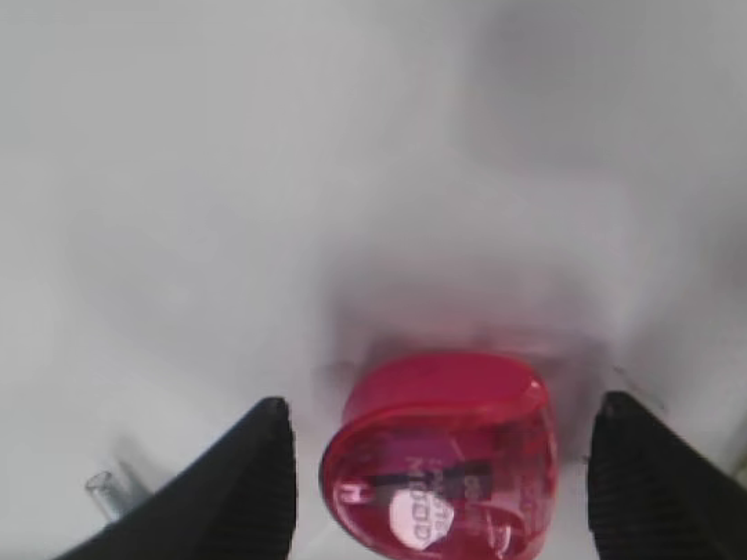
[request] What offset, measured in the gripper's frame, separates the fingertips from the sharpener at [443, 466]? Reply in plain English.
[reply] It's 0.001 m right, 0.003 m down and 0.010 m back.
